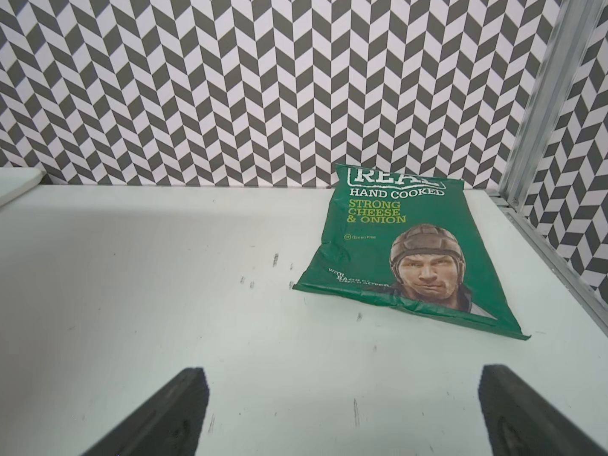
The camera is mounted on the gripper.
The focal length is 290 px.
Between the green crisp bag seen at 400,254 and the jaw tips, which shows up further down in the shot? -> the jaw tips
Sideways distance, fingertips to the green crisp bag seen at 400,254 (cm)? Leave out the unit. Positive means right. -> 7
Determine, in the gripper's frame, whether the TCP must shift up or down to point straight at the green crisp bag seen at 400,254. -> down
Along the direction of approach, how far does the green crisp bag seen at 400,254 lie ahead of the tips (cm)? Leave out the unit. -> 17
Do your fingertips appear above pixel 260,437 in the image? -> yes
